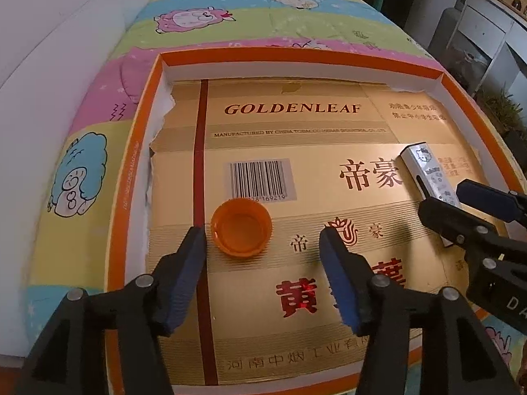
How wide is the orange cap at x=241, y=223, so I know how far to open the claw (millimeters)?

Around 29 millimeters.

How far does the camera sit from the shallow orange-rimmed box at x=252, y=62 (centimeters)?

Around 20.0 centimeters.

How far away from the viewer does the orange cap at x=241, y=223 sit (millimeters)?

Around 122 millimeters.

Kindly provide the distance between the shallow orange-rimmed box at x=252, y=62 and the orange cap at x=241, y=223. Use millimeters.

Around 141 millimeters.

